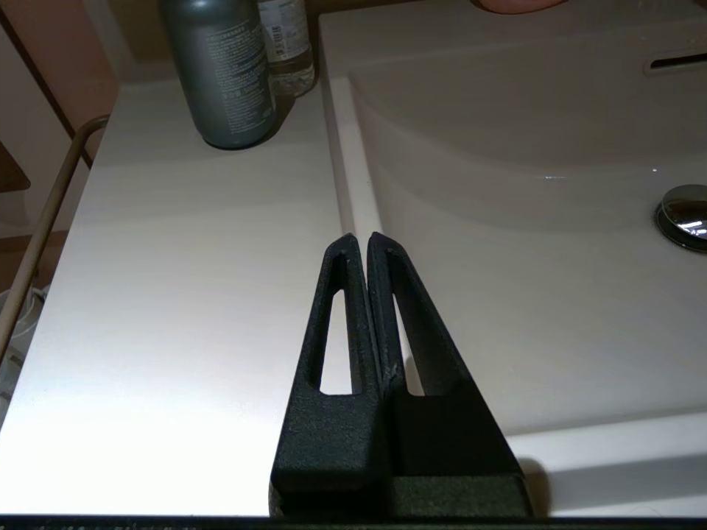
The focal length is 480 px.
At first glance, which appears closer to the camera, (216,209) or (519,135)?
(216,209)

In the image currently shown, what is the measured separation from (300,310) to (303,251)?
0.05m

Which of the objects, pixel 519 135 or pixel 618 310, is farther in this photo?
pixel 519 135

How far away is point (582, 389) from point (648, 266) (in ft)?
0.45

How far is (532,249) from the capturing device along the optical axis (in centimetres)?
41.7

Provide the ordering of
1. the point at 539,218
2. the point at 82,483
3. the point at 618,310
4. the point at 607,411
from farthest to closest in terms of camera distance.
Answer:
1. the point at 539,218
2. the point at 618,310
3. the point at 607,411
4. the point at 82,483

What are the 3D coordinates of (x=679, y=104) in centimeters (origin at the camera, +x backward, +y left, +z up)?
(-45.7, -30.0, 14.9)

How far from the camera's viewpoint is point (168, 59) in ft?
1.68

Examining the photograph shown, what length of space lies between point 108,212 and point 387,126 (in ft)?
0.84

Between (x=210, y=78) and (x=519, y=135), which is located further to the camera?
(x=519, y=135)

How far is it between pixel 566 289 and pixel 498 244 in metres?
0.07

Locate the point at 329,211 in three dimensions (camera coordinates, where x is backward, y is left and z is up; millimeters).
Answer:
(-378, 20, 42)

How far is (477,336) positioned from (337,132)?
0.18 meters

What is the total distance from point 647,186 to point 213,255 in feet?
1.31

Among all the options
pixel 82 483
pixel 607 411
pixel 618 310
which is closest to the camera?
pixel 82 483

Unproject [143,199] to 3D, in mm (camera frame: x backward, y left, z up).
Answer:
(-398, 181, 57)

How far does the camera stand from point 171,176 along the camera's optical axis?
0.42 m

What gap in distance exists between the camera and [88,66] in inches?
20.67

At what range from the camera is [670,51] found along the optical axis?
16.97 inches

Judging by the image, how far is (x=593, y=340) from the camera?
1.174 feet

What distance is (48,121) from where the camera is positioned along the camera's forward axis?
55.9cm

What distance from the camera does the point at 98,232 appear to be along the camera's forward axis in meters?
0.37

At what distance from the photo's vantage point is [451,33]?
437 mm
